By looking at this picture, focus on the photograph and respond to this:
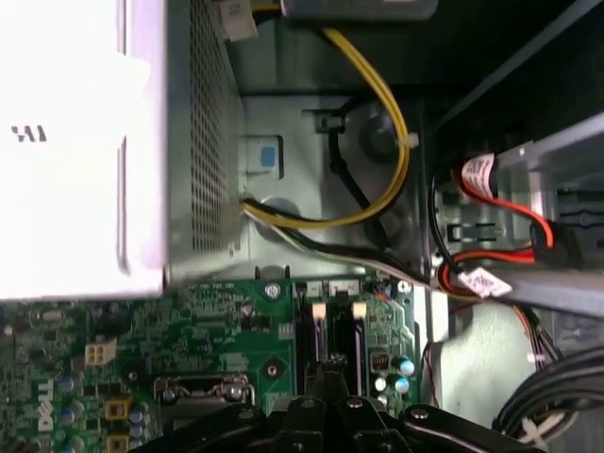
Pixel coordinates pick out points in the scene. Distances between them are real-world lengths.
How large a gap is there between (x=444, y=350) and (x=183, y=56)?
0.699 feet

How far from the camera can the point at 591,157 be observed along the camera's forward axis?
0.137m

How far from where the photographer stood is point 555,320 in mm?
170

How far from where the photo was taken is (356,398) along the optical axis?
110mm

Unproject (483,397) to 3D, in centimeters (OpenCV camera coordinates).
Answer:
(11.1, 10.0, 22.4)

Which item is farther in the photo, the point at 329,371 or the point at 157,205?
the point at 329,371

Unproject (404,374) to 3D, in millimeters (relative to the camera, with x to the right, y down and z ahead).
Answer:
(56, 77, 201)

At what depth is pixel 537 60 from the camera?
130mm

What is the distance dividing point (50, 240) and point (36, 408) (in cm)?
18.9

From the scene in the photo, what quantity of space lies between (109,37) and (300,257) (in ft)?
0.534

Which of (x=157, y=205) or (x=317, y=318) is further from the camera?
(x=317, y=318)

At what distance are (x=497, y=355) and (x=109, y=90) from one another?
0.244 metres

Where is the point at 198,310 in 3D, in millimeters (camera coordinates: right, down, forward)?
(-56, 43, 205)

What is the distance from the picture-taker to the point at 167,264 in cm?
6.7

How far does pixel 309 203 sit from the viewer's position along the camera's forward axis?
0.221 metres

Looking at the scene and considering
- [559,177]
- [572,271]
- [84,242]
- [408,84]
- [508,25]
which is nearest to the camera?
[84,242]

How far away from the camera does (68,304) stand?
202 mm

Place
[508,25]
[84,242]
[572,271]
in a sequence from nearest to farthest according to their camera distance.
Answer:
[84,242]
[572,271]
[508,25]

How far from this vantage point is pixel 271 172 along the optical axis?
0.222m

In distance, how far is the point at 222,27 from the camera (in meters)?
0.134

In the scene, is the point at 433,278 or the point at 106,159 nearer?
the point at 106,159

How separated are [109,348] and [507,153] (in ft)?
0.692

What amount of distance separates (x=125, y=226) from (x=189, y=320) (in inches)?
5.92
